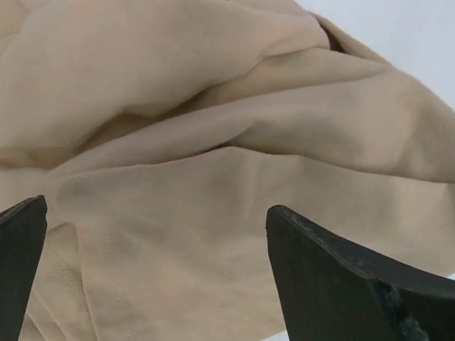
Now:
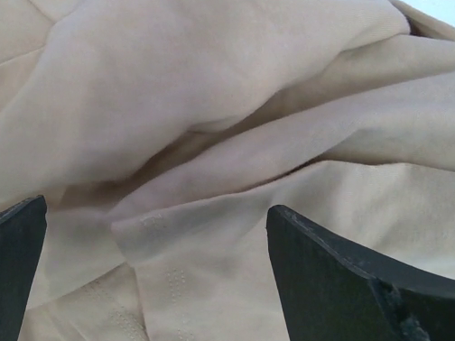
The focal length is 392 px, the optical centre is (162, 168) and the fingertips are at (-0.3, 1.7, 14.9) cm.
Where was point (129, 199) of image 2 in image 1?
[68, 164]
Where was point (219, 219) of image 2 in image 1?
[140, 186]
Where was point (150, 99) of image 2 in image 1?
[94, 84]
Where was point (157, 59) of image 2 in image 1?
[105, 51]
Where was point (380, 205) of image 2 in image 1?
[277, 189]
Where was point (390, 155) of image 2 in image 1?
[286, 147]
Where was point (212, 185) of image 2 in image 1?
[136, 157]
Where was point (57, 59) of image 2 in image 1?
[24, 44]
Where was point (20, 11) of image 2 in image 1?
[3, 1]
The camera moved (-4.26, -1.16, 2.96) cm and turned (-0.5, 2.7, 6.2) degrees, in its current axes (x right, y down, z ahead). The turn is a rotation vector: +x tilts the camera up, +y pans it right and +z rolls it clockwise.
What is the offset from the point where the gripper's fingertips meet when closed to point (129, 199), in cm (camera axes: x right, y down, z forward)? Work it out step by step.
Same point in image 1: (68, 164)
Lens distortion: small
With the camera's turn undone = (68, 164) rotated by (0.5, -2.7, -6.2) degrees = (48, 172)
Shift in x = 48 − 129 = -81 px
Pixels from centre = 48 − 162 = -114 px
Depth = (focal length × move right − pixels from centre × move ahead) ÷ shift = (392 × (-4.26) − (-114) × 2.96) ÷ (-81) = (-1669.92 − (-337.44)) ÷ (-81) = -1332.48 ÷ (-81) = 16.5 cm
Right of the camera = (x − centre x) × depth ÷ focal length = (129 − 162) × 16.5 ÷ 392 = -1.4 cm
Down from the camera = (y − centre y) × depth ÷ focal length = (199 − 168) × 16.5 ÷ 392 = 1.3 cm
From the fingertips = (right, down, depth) − fingertips = (-1.4, 1.3, 16.5) − (-0.3, 1.7, 14.9) = (-1.1, -0.4, 1.6) cm
If I closed now, would that point be between the fingertips? maybe
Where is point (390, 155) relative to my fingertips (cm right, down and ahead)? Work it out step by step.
Same point in image 1: (286, 147)
Lens distortion: small
With the camera's turn undone = (286, 147) rotated by (0.5, -2.7, -6.2) degrees = (263, 132)
Shift in x = 263 − 390 = -127 px
Pixels from centre = 263 − 162 = 101 px
Depth = (focal length × move right − pixels from centre × move ahead) ÷ shift = (392 × (-4.26) − 101 × 2.96) ÷ (-127) = (-1669.92 − 298.96) ÷ (-127) = -1968.88 ÷ (-127) = 15.5 cm
Right of the camera = (x − centre x) × depth ÷ focal length = (390 − 162) × 15.5 ÷ 392 = 9.0 cm
Down from the camera = (y − centre y) × depth ÷ focal length = (155 − 168) × 15.5 ÷ 392 = -0.5 cm
From the fingertips = (right, down, depth) − fingertips = (9.0, -0.5, 15.5) − (-0.3, 1.7, 14.9) = (9.3, -2.2, 0.6) cm
If I closed now, would that point be between the fingertips? no
